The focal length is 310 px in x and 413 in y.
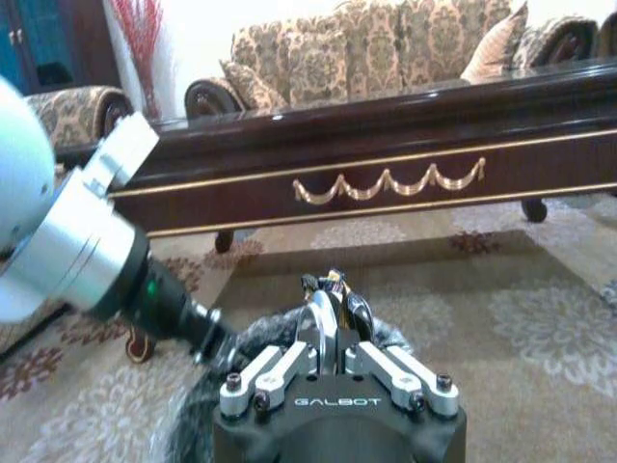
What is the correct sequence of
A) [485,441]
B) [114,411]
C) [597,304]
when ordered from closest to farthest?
[485,441] < [114,411] < [597,304]

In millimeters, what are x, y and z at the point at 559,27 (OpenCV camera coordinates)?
(1246, -789, 1573)

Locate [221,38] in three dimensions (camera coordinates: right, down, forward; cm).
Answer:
(-76.8, -125.1, 262.1)

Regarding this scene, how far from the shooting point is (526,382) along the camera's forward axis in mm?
719

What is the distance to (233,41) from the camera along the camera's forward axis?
235.6cm

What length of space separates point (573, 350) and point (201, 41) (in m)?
2.856

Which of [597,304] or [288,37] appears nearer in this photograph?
[597,304]

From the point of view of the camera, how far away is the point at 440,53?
2.172 meters

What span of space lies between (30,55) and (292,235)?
8.194 feet

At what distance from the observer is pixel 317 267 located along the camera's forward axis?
4.383 ft

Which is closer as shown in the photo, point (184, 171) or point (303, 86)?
point (184, 171)

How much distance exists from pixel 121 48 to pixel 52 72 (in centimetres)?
54.6

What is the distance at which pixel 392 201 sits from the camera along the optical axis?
770 mm

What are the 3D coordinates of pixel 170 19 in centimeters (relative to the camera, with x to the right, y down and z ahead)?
(-120.3, -137.2, 262.5)

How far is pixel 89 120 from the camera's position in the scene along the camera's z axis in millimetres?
1399

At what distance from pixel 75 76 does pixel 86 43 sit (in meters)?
0.216

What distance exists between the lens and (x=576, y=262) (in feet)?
3.606

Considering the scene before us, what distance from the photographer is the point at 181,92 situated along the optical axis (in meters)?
2.760

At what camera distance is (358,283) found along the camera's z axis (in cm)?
118.2

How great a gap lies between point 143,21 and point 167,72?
326 mm

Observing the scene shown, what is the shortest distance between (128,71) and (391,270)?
275.1cm

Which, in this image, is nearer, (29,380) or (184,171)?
(184,171)

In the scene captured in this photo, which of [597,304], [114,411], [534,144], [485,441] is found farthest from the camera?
[597,304]
